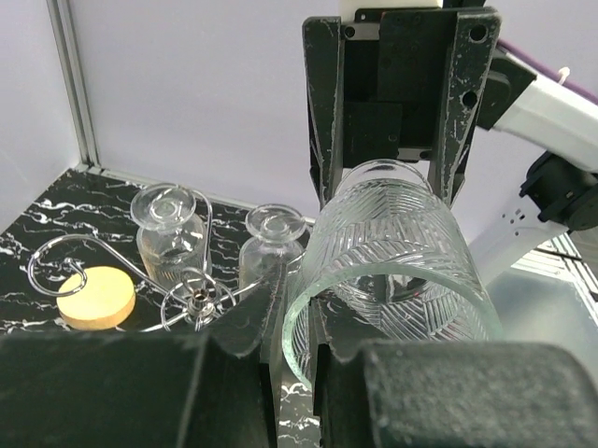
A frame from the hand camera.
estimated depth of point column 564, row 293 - 88.7 cm
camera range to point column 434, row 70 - 21.2 cm
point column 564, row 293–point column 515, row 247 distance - 53.7 cm
